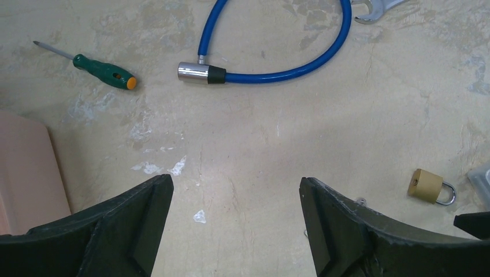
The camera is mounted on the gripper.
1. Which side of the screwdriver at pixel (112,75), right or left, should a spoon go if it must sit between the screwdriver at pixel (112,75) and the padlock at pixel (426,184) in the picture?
right
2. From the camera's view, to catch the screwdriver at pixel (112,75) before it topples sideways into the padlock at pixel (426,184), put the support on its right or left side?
right
